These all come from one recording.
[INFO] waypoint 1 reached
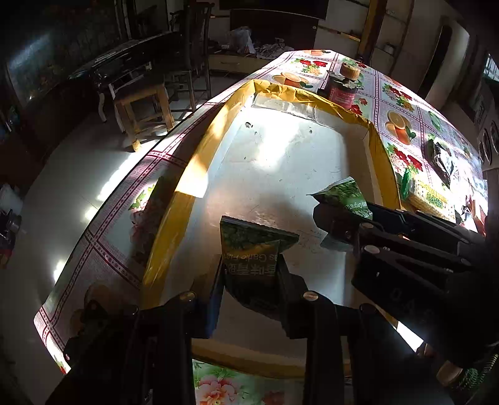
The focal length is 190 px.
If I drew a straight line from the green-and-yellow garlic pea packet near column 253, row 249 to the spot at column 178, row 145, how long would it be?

16.4 cm.

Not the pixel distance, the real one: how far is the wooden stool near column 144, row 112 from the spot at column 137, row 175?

160.6 cm.

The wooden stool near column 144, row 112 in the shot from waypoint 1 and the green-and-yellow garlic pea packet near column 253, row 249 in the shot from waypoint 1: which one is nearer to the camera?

The green-and-yellow garlic pea packet.

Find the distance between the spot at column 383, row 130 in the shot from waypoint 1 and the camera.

27.2 cm.

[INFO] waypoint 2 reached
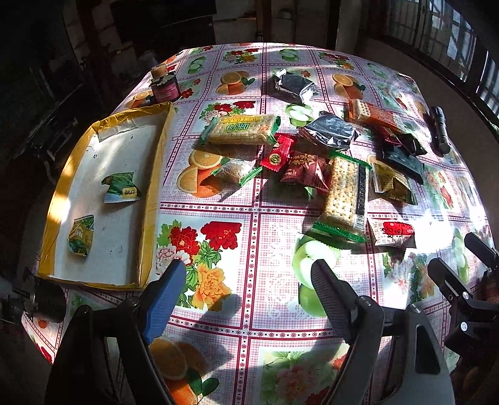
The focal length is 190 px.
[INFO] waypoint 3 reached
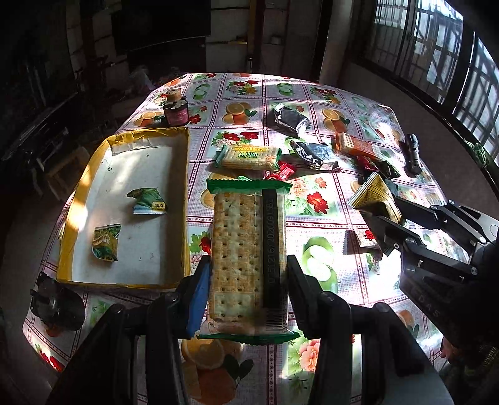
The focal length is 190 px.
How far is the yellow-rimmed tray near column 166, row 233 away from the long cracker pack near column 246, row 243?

16.7 cm.

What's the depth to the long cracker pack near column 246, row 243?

11.3 cm.

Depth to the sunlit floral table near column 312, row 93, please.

46.4 cm.

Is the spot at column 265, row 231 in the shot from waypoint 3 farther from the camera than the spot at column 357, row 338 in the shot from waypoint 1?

Yes.

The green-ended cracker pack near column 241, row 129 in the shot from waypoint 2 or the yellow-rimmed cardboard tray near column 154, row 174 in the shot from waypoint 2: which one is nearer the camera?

The yellow-rimmed cardboard tray.

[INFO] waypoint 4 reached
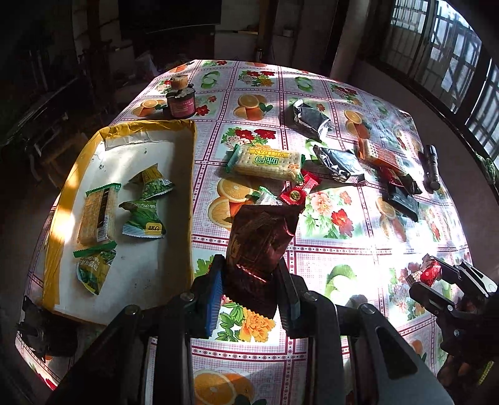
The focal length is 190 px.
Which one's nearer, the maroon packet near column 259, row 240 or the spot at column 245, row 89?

The maroon packet near column 259, row 240.

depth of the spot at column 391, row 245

22.4 cm.

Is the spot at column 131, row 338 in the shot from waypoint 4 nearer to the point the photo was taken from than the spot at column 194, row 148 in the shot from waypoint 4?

Yes.

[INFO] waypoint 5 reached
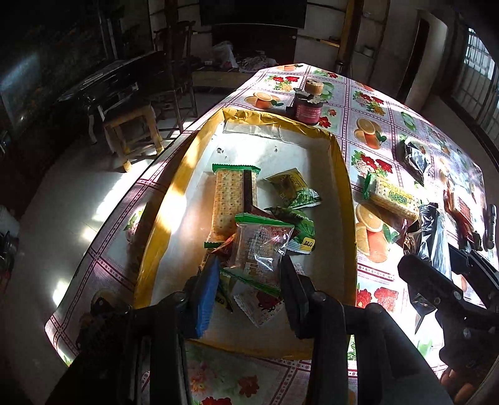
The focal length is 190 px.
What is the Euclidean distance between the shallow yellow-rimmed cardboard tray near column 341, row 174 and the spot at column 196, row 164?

18.7 cm.

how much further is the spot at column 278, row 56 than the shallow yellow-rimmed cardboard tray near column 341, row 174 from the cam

152.8 cm.

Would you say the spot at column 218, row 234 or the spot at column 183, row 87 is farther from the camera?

The spot at column 183, row 87.

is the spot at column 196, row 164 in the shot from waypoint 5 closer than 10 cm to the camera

No.

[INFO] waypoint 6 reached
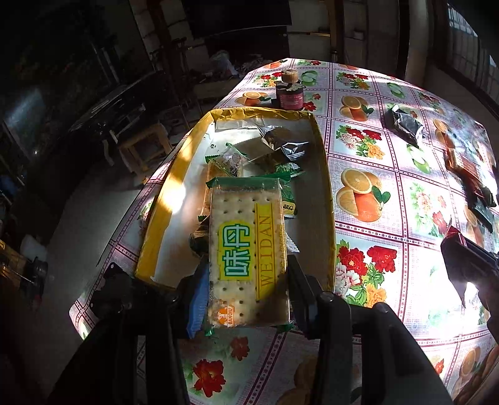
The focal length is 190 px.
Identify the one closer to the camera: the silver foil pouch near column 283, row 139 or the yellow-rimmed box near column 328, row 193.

The yellow-rimmed box.

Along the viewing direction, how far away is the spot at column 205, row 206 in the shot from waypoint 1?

17.3 cm.

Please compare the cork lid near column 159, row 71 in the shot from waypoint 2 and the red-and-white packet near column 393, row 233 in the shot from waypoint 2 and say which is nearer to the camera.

The red-and-white packet.

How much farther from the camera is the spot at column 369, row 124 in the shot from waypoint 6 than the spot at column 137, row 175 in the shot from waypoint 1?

12.2 cm.

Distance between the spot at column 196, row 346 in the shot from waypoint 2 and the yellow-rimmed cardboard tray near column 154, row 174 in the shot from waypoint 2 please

18.3 cm.

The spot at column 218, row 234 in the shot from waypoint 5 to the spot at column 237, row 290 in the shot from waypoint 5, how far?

5.8 cm.

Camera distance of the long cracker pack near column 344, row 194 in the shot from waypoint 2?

18.4 cm.

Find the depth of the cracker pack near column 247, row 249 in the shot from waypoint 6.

11.1 cm.

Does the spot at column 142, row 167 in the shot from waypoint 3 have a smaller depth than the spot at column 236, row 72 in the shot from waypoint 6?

Yes.

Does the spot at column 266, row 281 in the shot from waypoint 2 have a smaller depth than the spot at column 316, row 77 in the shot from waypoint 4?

Yes.

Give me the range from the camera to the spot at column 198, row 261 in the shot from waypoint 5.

18.7 cm.

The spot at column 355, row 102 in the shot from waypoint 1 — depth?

30.4 cm.

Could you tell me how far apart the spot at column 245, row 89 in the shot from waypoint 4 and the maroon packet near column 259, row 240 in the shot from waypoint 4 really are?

42.0 cm.

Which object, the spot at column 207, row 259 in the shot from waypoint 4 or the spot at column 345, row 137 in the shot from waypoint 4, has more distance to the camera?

The spot at column 345, row 137 in the shot from waypoint 4.

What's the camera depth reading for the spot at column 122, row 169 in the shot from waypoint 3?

30.6 cm.

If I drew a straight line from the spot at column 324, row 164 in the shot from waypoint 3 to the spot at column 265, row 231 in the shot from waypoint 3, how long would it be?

24.8 cm.

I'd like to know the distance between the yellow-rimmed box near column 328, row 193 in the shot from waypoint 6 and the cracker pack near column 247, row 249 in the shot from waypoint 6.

13.1 cm.

